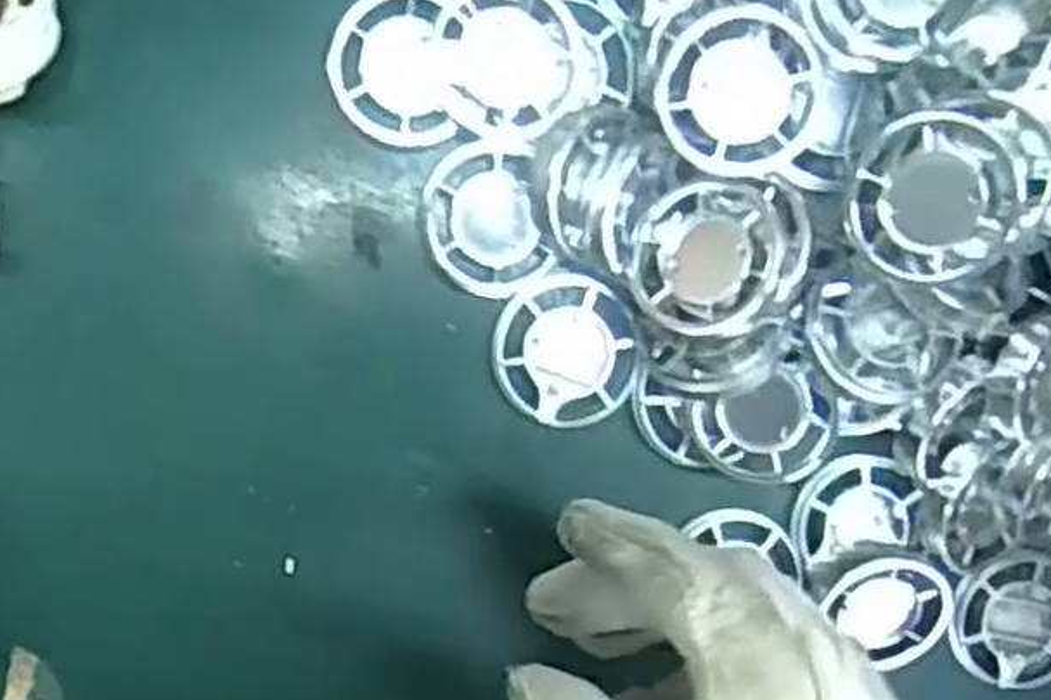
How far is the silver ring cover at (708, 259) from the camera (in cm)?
28.8
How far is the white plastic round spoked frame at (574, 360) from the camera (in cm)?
30.9
